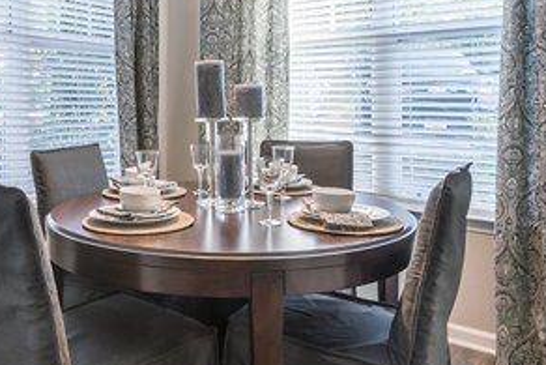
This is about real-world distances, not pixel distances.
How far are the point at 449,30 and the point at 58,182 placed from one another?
203cm

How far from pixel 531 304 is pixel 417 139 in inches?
36.6

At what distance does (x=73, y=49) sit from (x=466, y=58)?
2.13 meters

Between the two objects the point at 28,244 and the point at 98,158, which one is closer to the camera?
the point at 28,244

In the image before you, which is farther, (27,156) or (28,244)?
(27,156)

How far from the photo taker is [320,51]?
3.40 meters

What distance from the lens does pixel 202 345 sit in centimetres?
164

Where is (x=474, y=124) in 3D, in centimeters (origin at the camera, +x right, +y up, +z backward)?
(94, 28, -297)

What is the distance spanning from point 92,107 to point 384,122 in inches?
67.2

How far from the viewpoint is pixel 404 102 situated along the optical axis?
3.17 metres

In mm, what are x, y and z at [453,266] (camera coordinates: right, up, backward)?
(428, -204, -1507)

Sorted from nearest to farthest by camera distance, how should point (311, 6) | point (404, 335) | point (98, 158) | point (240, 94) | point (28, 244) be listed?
point (28, 244)
point (404, 335)
point (240, 94)
point (98, 158)
point (311, 6)

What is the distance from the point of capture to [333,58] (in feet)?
11.0

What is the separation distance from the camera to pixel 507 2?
2.64 metres

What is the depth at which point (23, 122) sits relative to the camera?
298cm

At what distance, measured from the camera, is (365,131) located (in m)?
3.30

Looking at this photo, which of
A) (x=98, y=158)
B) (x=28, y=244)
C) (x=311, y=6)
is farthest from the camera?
(x=311, y=6)

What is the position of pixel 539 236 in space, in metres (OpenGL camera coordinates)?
(1.10, -0.23, -2.67)

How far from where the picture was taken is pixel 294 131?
350 cm

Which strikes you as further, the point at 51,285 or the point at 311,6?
the point at 311,6

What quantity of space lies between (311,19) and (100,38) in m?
1.28

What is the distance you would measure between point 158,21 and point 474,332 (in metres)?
2.52

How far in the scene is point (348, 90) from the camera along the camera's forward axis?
3331 mm
